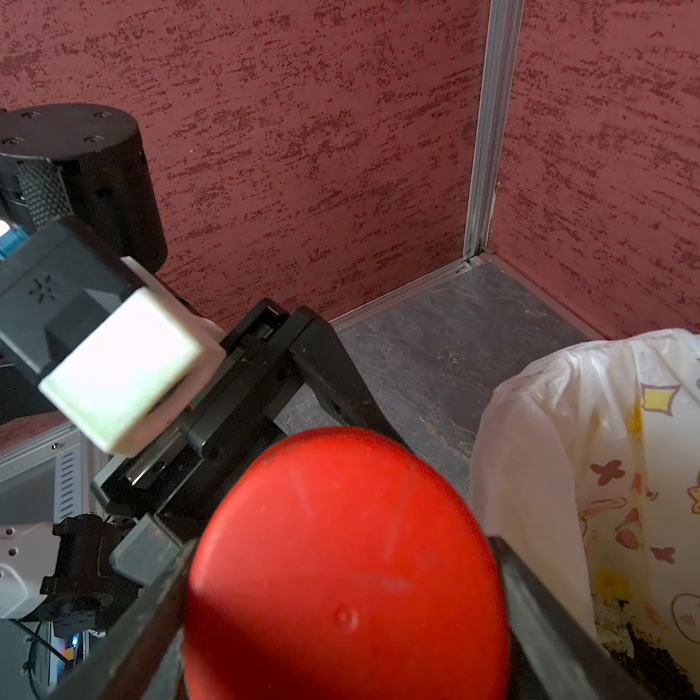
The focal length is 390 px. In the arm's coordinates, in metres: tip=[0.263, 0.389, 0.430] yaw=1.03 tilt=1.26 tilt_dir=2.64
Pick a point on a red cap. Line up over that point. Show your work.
Red cap: pixel (349, 576)
Where the gripper would land: (341, 567)
Offset right in the image ≈ 0.005 m
Offset up in the image ≈ -0.008 m
Image right, in the arm's axes = (cos(yaw), sin(yaw)) = (cos(1.03), sin(1.03)) = (0.515, 0.857)
Image up, in the arm's axes = (-sin(yaw), cos(yaw)) = (-0.857, 0.515)
Move = offset right * image right + offset up * image up = 0.005 * (0.515, 0.857) + (-0.008) * (-0.857, 0.515) = (0.009, 0.000) m
Goal = tip + move = (0.263, 0.389) + (0.009, 0.000) = (0.272, 0.389) m
Length of the move = sqrt(0.009^2 + 0.000^2) = 0.009 m
Lined up before the move (within 0.02 m)? 0.009 < 0.02, so yes
